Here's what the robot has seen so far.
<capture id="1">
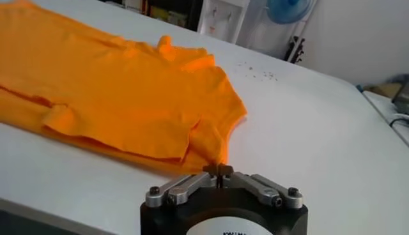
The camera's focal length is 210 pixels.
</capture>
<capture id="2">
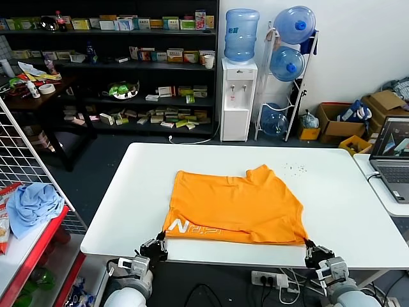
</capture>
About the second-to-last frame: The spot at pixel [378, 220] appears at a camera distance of 258 mm.
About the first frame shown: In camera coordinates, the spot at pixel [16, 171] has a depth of 194 mm.
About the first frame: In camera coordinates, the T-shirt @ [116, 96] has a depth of 312 mm.
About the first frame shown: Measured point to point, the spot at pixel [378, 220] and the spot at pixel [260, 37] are 1847 mm apart.
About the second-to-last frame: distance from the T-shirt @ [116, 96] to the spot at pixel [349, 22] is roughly 2016 mm
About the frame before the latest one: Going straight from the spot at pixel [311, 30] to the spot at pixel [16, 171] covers 2050 mm.
